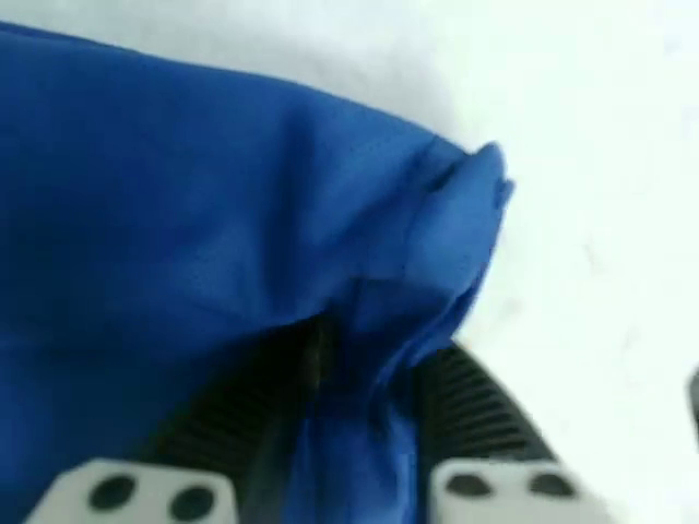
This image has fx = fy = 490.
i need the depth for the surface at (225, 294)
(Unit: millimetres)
Maybe 110 millimetres.
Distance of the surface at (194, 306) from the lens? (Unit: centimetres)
It's roughly 11 centimetres from the lens.
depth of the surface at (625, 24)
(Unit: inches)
Maybe 4 inches.
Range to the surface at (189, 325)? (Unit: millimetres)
It's 113 millimetres away.
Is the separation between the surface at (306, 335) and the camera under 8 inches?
yes
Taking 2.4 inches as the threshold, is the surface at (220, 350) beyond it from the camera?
yes
